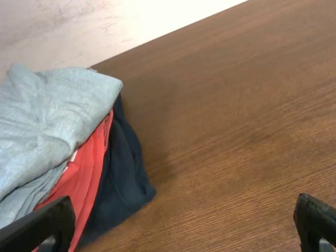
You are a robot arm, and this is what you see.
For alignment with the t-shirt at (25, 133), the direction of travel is left.
